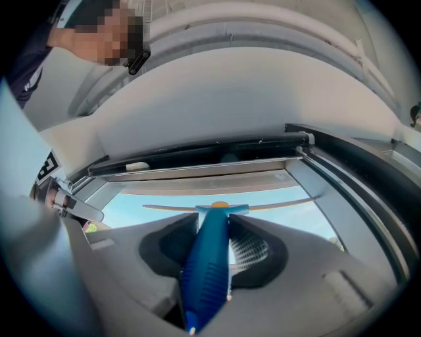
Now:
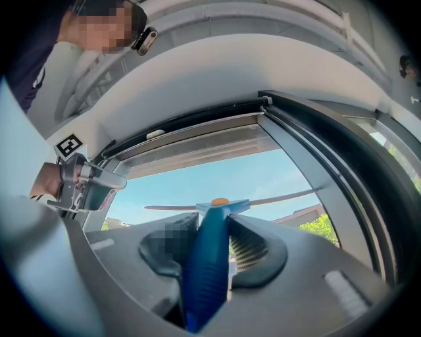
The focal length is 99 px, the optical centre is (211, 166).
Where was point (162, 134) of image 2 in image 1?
[145, 170]
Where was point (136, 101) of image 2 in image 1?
[132, 118]
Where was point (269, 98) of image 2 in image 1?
[310, 135]
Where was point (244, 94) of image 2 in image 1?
[268, 126]
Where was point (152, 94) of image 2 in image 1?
[150, 112]
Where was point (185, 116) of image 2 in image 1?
[180, 149]
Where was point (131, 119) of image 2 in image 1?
[125, 138]
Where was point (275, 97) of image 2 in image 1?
[318, 135]
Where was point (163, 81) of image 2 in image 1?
[165, 97]
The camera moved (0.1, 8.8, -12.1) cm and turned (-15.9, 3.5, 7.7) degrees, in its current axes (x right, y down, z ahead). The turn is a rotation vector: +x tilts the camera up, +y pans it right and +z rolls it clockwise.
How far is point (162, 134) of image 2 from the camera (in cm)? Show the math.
Same point in image 1: (145, 170)
Lens distortion: too large to triangulate
Estimated depth ~ 32.3 cm
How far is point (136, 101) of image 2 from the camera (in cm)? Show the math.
Same point in image 1: (132, 118)
Lens distortion: too large to triangulate
Estimated depth ~ 35.1 cm
